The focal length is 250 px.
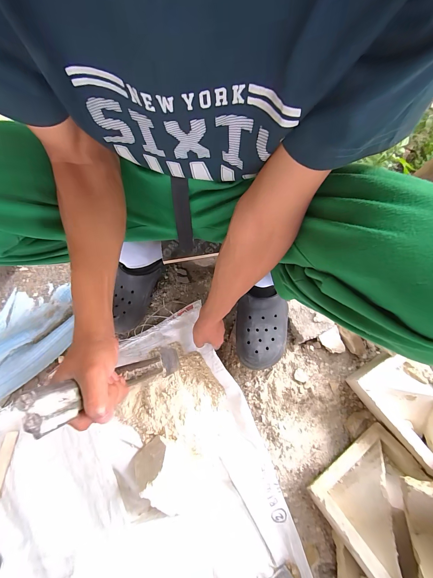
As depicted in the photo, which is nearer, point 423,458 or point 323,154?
point 323,154

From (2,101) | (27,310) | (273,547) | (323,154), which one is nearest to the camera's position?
(323,154)

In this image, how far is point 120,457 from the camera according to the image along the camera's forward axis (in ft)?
1.841

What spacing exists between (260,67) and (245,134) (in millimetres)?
63

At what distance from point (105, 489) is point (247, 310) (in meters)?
0.493

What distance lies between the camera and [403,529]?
0.421 m

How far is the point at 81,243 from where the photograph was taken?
0.308m

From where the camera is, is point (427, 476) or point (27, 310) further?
point (27, 310)

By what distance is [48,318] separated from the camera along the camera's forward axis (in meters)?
0.623

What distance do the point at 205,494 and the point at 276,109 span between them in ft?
2.209

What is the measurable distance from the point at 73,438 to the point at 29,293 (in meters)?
0.375

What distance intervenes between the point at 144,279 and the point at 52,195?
276 millimetres

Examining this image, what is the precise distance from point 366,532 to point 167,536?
389mm

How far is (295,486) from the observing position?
54.3 cm

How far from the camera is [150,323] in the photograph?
0.637 m

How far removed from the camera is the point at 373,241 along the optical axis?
7.89 inches

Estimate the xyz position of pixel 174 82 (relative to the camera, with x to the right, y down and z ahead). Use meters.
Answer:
(-0.033, -0.160, 0.193)

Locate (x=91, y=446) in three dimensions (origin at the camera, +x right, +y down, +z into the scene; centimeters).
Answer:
(-28.3, 35.7, 56.4)

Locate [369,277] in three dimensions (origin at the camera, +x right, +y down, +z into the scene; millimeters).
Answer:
(128, -10, 208)

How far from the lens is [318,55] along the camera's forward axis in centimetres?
15.9

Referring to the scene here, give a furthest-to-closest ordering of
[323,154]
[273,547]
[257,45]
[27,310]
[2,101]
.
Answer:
[27,310], [273,547], [2,101], [323,154], [257,45]

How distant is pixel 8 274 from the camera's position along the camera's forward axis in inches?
25.93

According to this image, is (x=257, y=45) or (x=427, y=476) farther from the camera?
(x=427, y=476)
